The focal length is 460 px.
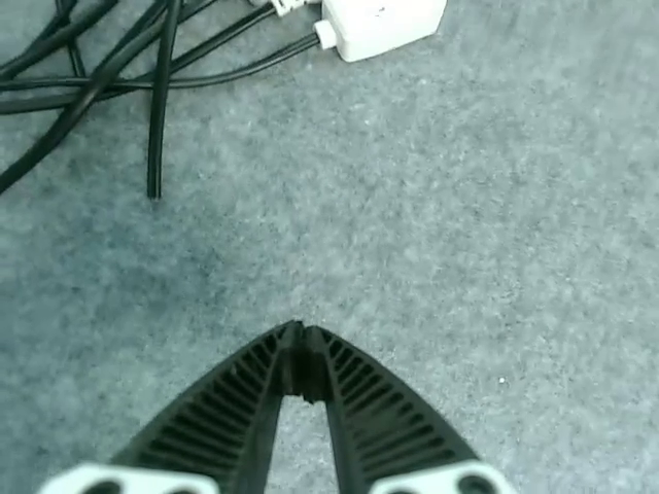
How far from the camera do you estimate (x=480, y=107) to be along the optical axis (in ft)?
0.69

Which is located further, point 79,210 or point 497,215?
point 497,215

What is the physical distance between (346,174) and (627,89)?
5.72 inches

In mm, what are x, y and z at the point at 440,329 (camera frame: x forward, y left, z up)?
(190, -40, -34)

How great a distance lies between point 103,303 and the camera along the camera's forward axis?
0.17m

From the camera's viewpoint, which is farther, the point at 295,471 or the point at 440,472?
the point at 295,471

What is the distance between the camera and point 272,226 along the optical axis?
18.8cm

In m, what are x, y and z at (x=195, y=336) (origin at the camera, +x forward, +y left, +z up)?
(0.177, 0.056, -0.034)

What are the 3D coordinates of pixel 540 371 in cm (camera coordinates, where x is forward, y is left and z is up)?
(19.3, -8.2, -5.1)

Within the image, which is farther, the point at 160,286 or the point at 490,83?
the point at 490,83

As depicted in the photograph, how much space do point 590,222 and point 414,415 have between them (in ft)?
0.52

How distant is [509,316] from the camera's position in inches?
7.68

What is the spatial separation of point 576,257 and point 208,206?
15.8 centimetres

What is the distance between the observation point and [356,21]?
0.627 ft

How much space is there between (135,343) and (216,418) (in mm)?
100

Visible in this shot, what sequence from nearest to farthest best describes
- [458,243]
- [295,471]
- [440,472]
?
1. [440,472]
2. [295,471]
3. [458,243]

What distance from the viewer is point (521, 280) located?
0.20 metres

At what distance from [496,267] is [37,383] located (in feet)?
0.60

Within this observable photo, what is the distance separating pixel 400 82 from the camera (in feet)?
0.68

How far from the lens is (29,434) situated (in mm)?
163

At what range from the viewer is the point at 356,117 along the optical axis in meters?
0.20

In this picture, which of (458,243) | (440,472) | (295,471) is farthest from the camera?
(458,243)

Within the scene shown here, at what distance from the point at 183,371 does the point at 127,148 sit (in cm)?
9.0
